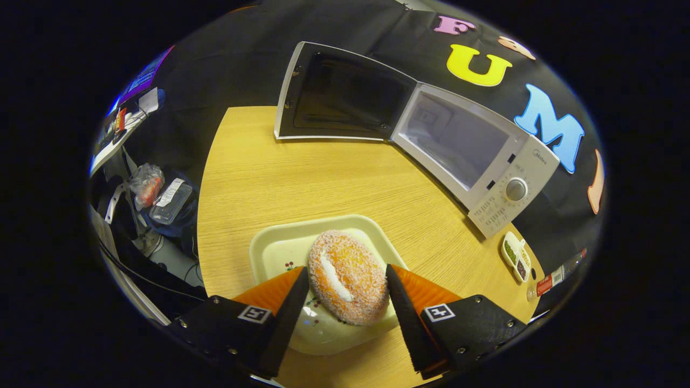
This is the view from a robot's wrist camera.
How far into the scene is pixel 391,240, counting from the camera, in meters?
0.215 m
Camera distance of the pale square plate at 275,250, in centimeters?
16.2 cm
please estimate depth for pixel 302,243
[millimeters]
176 mm
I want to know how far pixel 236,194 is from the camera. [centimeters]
20.1 cm
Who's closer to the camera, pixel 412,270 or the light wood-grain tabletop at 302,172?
pixel 412,270
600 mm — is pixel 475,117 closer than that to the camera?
yep
